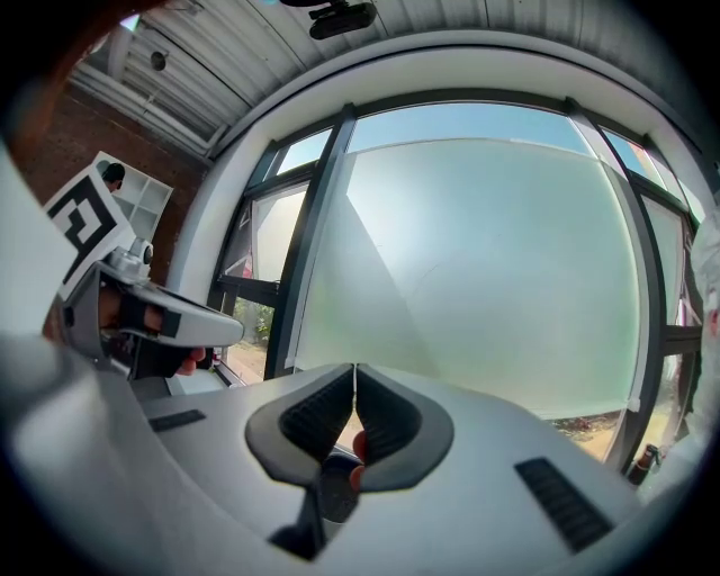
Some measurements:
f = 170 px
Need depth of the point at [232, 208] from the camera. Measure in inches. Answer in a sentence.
The depth is 46.3 in.
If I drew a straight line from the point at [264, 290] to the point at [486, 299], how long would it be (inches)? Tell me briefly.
Roughly 38.6 in in a straight line.
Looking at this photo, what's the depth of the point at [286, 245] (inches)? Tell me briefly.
Around 43.0 in.
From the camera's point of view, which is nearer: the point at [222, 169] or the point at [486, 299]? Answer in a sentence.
The point at [486, 299] sits closer.
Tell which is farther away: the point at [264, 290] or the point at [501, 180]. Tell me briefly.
the point at [264, 290]
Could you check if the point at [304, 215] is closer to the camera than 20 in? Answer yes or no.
No
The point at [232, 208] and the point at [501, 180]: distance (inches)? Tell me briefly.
~71.5 in
